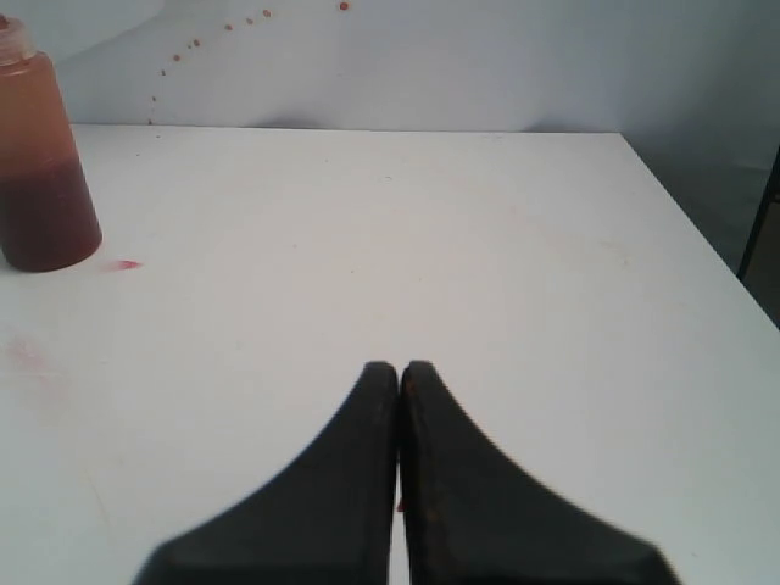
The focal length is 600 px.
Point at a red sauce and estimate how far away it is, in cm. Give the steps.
Position in the image: (50, 230)
Endpoints: (33, 174), (58, 268)
Apparent size = √((58 - 33)² + (268 - 174)²) = 97 px
Real size ≈ 7.5 cm
Distance = focal length · real size / apparent size = 600 · 7.5 / 97 = 46.4 cm
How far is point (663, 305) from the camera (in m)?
0.445
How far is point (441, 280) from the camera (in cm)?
46.4
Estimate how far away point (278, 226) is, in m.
0.528
